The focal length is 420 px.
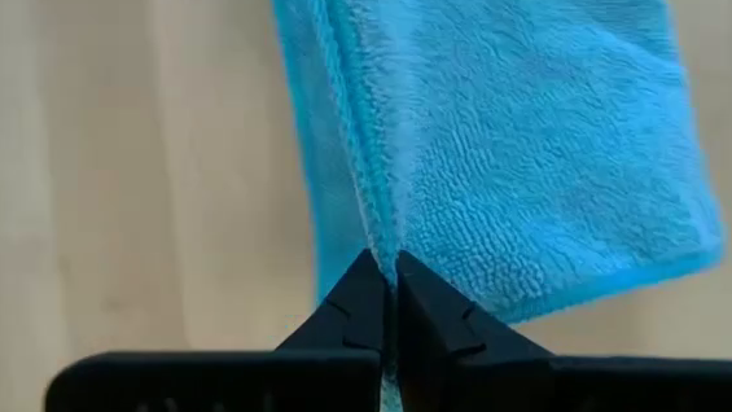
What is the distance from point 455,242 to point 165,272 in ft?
0.384

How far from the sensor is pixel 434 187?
0.139m

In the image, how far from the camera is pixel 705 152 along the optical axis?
176 millimetres

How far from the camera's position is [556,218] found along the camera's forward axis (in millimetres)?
144

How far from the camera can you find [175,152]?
167mm

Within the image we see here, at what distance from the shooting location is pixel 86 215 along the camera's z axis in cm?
16.6

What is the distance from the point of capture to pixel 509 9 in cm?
14.7

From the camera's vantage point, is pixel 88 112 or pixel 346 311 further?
pixel 88 112

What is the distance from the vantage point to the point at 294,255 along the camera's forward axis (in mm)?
171

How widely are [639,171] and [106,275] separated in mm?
207

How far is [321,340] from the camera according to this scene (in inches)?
2.41

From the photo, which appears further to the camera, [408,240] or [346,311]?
[408,240]

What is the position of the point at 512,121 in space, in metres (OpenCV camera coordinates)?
(0.050, -0.029, 0.145)

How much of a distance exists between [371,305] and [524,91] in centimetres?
10.7

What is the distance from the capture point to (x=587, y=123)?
147 millimetres

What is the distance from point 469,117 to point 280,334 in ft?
0.371

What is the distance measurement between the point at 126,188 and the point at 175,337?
64mm

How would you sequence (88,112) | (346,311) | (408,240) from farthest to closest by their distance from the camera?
(88,112) → (408,240) → (346,311)

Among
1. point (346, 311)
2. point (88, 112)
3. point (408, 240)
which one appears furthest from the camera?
point (88, 112)

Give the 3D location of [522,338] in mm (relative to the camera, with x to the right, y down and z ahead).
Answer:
(24, 20, 64)

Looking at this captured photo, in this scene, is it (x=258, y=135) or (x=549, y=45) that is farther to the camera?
(x=258, y=135)

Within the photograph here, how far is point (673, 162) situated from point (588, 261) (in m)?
0.049

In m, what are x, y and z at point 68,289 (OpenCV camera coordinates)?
(-0.123, 0.035, 0.167)
